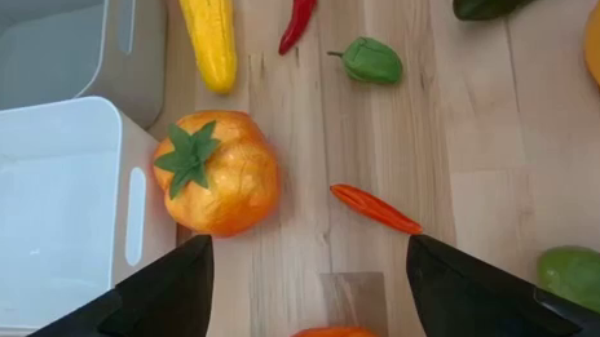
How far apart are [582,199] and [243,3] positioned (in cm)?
26.6

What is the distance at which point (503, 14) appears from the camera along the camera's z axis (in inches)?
10.77

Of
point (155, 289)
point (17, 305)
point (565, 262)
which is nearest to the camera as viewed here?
point (155, 289)

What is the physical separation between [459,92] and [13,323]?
366 millimetres

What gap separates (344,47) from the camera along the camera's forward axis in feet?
0.993

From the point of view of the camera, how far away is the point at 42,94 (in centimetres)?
35.4

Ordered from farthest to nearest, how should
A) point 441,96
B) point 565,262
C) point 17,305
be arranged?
1. point 17,305
2. point 441,96
3. point 565,262

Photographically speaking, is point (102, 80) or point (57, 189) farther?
point (57, 189)

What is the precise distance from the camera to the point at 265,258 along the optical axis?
27.8 cm

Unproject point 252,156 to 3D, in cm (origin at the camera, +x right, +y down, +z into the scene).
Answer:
(-2.7, -0.7, 24.0)

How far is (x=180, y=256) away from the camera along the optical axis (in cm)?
9.0

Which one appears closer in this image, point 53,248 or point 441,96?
point 441,96

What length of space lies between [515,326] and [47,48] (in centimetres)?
41.8

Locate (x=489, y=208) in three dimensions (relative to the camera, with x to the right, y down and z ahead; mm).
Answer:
(112, 24, 256)

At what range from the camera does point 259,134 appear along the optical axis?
0.255 meters

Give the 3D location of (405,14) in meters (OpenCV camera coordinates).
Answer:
(0.072, -0.106, 0.298)

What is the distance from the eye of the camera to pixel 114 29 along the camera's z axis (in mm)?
262

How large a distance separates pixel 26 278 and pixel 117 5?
220mm

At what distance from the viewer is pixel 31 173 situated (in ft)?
1.089

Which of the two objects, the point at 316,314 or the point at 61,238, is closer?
the point at 316,314

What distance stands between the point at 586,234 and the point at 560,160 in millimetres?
44

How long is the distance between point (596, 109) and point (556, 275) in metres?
0.105

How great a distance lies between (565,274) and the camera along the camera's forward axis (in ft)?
0.722
